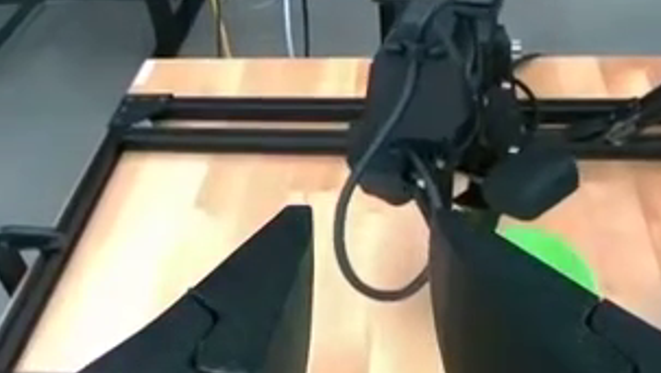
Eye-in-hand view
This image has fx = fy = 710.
**What distance separates the spot at pixel 11,153 from the camera?**
2168 mm

**How much distance separates the camera from the spot at pixel 66,238?**
669 mm

**Based on this photo, what's the distance between the spot at pixel 53,164 and the spot at pixel 245,182?**
1567 mm

